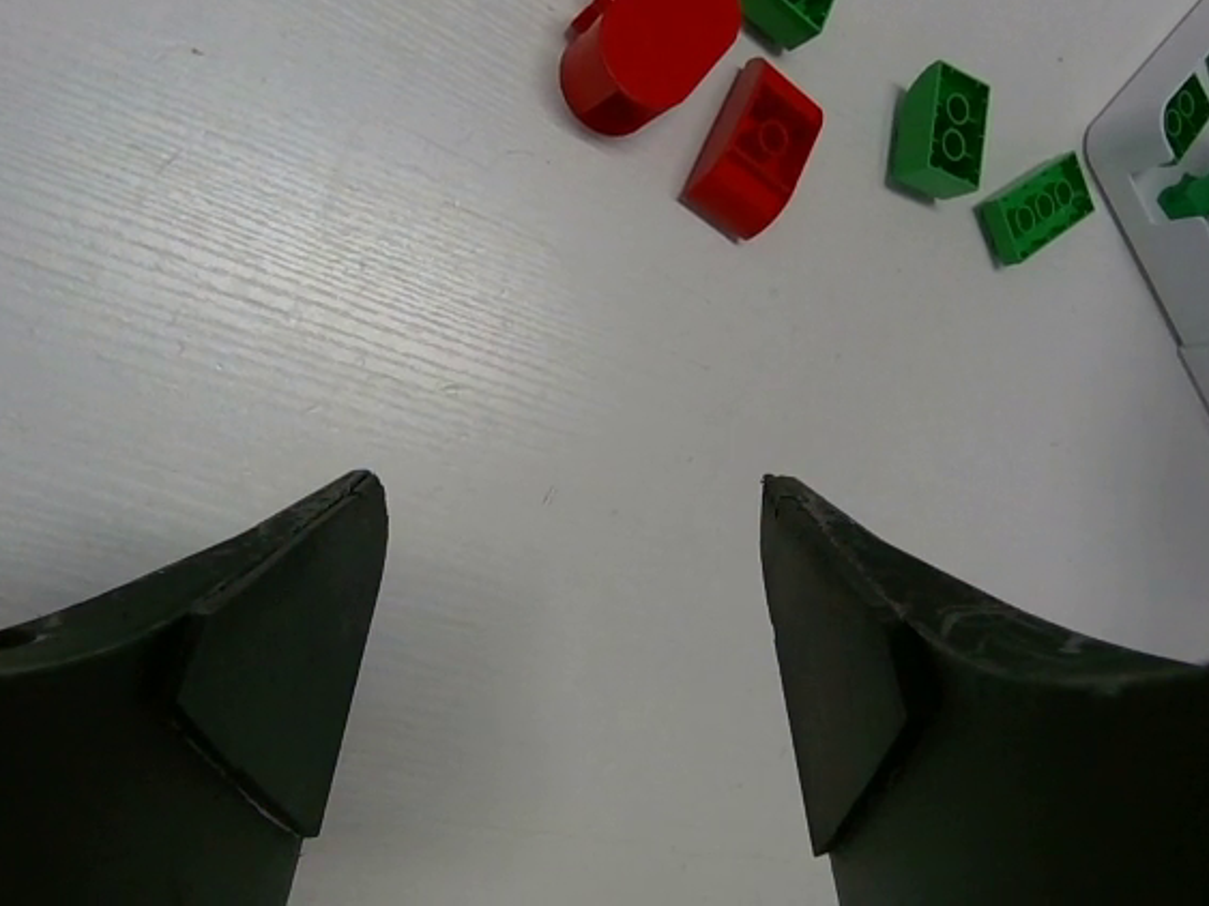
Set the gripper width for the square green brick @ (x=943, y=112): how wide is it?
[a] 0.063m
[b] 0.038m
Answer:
[b] 0.038m
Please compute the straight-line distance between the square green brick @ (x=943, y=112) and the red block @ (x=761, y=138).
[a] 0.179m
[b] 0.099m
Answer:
[b] 0.099m
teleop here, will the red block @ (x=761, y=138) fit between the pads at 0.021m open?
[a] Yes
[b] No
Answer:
[b] No
